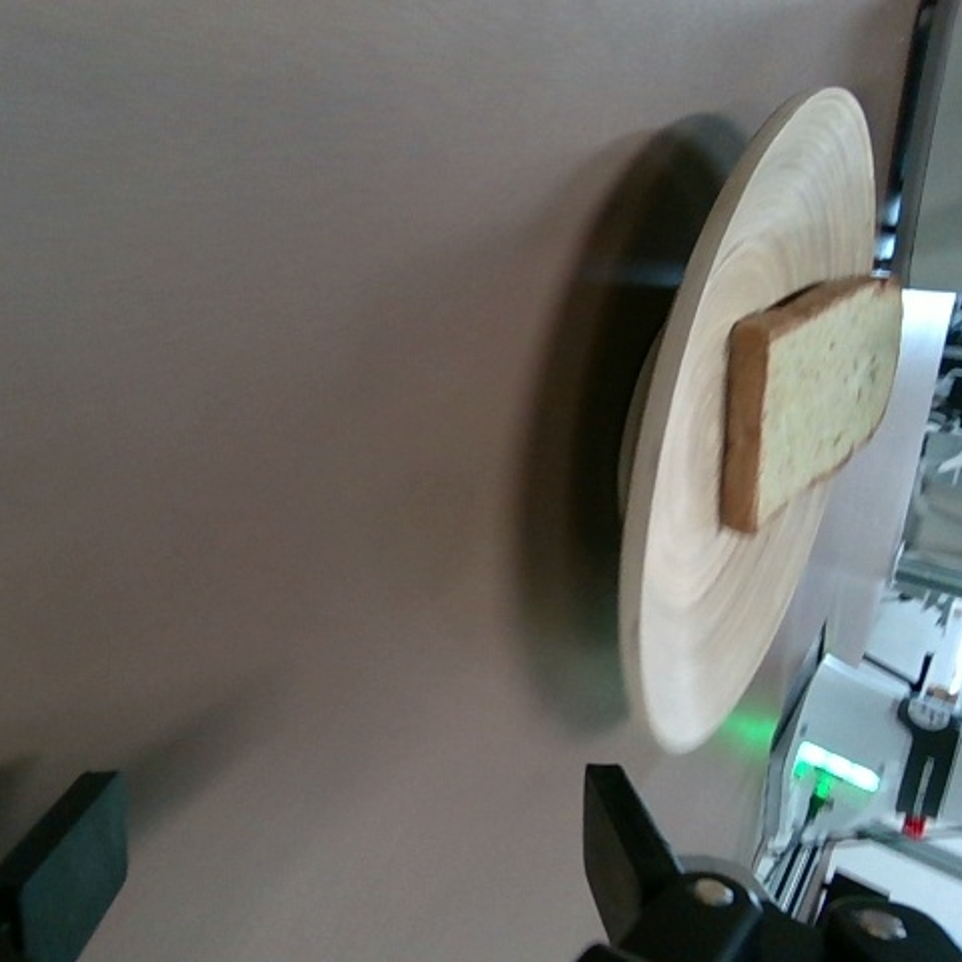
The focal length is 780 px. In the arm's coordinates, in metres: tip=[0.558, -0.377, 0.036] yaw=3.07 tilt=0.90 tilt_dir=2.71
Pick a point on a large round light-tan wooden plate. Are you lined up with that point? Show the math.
Large round light-tan wooden plate: at (706, 590)
Where the gripper would land, going straight down: (226, 702)
Error right in the picture: about 0.285 m
Error up in the picture: about -0.083 m (measured parallel to the ground, though from here the point appears above the landing spot)
Picture right, in the arm's axes = (cos(yaw), sin(yaw)) = (cos(3.07), sin(3.07)) = (-0.997, 0.072)
Picture up, in the arm's axes = (-sin(yaw), cos(yaw)) = (-0.072, -0.997)
Move = error right * picture right + error up * picture up = 0.285 * (-0.997, 0.072) + (-0.083) * (-0.072, -0.997) = (-0.278, 0.103) m
New position = tip + move = (0.558, -0.377) + (-0.278, 0.103) = (0.280, -0.274) m
Length of the move = sqrt((-0.278)^2 + 0.103^2) = 0.296 m
Lined up (within 0.02 m)? 0.296 >= 0.02, so no
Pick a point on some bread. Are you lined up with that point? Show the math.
Bread: at (812, 359)
Where the gripper would land, going straight down: (226, 702)
Error right in the picture: about 0.320 m
Error up in the picture: about 0.037 m
Picture right, in the arm's axes = (cos(yaw), sin(yaw)) = (cos(3.07), sin(3.07)) = (-0.997, 0.072)
Picture up, in the arm's axes = (-sin(yaw), cos(yaw)) = (-0.072, -0.997)
Move = error right * picture right + error up * picture up = 0.320 * (-0.997, 0.072) + 0.037 * (-0.072, -0.997) = (-0.322, -0.014) m
New position = tip + move = (0.558, -0.377) + (-0.322, -0.014) = (0.236, -0.391) m
Length of the move = sqrt((-0.322)^2 + (-0.014)^2) = 0.322 m
Lined up (within 0.02 m)? 0.322 >= 0.02, so no
